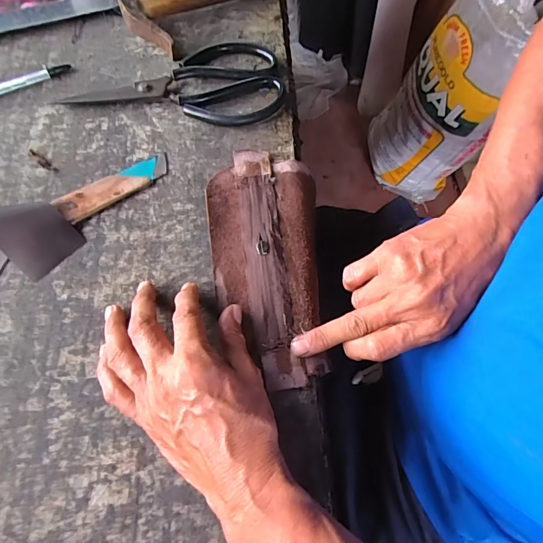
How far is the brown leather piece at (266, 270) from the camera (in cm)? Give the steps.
Edges: (254, 150), (272, 392)
True size across the view ≈ 20.1 cm
Size in pixels = √((272 − 254)² + (392 − 150)²) = 243 px
Focal length ≈ 410 px
Distance from the camera = focal length × true size ÷ size in pixels = 410 × 20.1 ÷ 243 = 33.9 cm
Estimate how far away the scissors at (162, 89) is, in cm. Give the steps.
Edges: (55, 103), (284, 103)
True size across the view ≈ 22.2 cm
Size in pixels = 284 − 55 = 229 px
Distance from the camera = focal length × true size ÷ size in pixels = 410 × 22.2 ÷ 229 = 39.7 cm
